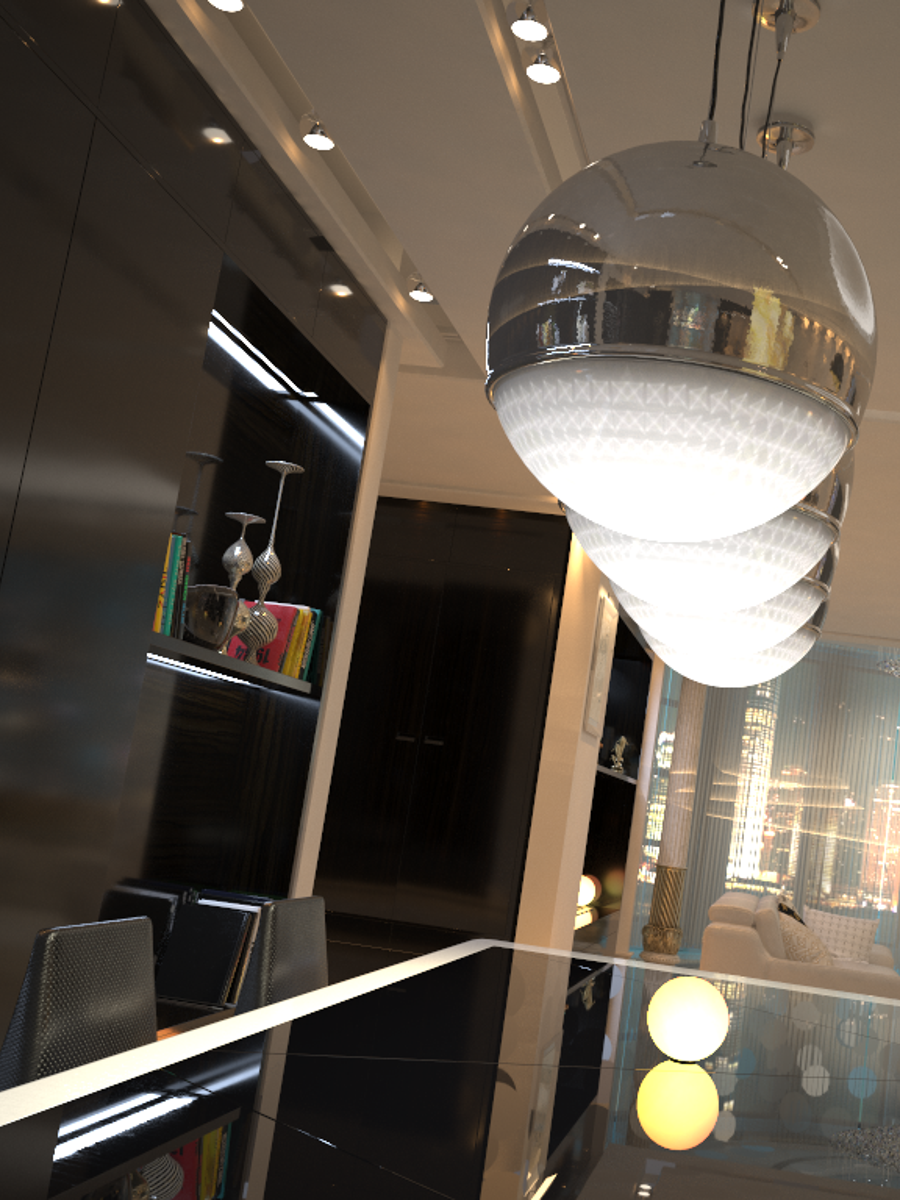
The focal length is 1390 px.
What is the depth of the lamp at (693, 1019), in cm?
214.1
